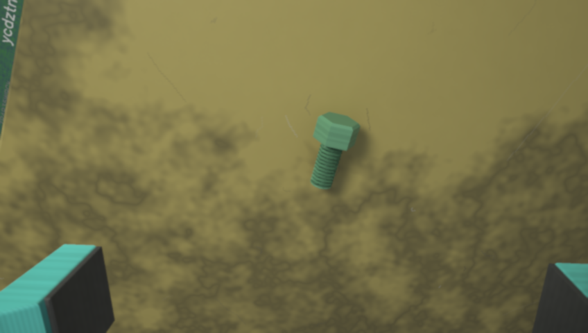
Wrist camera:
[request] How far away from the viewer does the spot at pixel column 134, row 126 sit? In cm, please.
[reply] The depth is 20.7 cm.
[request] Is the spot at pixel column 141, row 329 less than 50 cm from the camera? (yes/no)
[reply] Yes
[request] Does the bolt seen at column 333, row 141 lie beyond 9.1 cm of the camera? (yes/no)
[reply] Yes
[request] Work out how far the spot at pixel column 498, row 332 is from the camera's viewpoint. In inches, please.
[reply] Around 11.0 in.
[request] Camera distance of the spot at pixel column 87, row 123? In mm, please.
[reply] It's 206 mm away.
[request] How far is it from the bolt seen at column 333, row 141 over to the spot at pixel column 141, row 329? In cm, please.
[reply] Around 18.7 cm.
